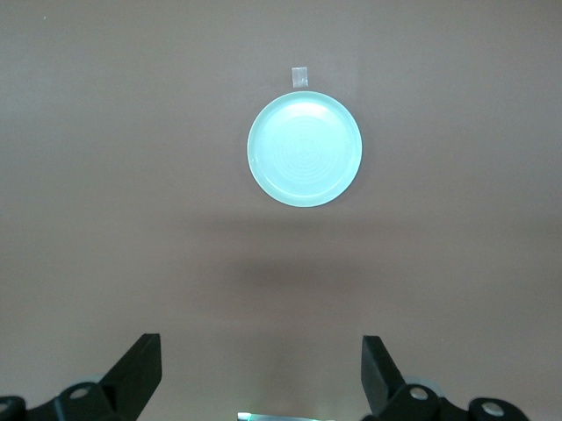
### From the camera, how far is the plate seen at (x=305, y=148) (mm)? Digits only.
555

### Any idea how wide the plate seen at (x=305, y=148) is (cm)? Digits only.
18.2

